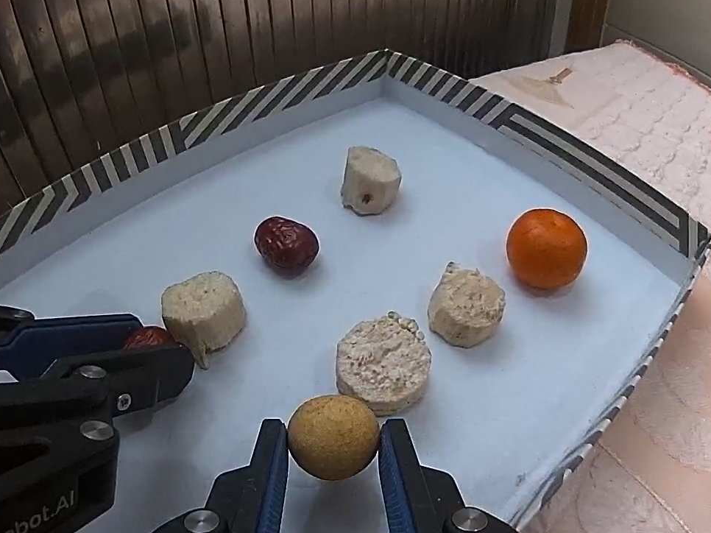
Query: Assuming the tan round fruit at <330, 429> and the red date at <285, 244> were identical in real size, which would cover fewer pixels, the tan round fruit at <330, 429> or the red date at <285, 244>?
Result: the red date
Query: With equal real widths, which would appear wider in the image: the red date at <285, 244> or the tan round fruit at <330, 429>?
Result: the tan round fruit
